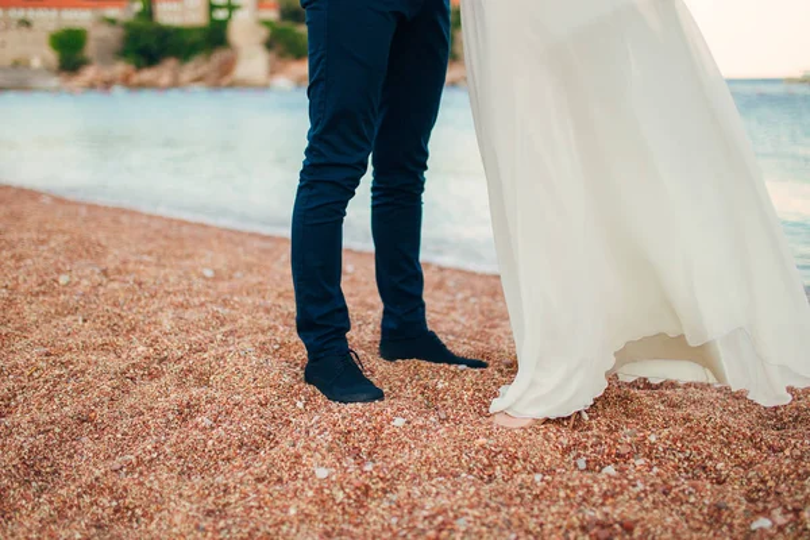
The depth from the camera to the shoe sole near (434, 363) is 8.2 feet.
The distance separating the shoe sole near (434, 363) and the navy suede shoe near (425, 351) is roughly 0.2 feet.
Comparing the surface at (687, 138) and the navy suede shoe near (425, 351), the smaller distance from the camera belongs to the surface at (687, 138).
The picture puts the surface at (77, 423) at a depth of 7.3 feet.
